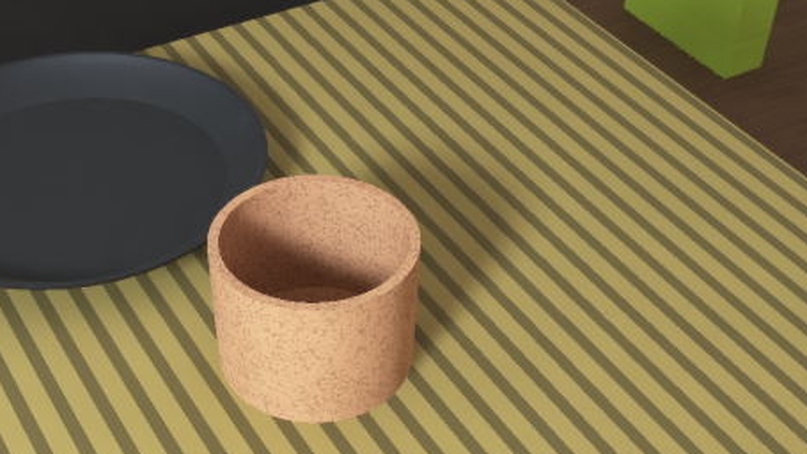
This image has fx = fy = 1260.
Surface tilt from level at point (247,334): 90 deg
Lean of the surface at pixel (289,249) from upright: 1 deg
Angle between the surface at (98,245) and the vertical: 90 deg
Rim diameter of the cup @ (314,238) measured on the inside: 3.4 in
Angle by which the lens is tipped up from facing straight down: 51 deg
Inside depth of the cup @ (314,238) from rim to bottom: 2.6 in
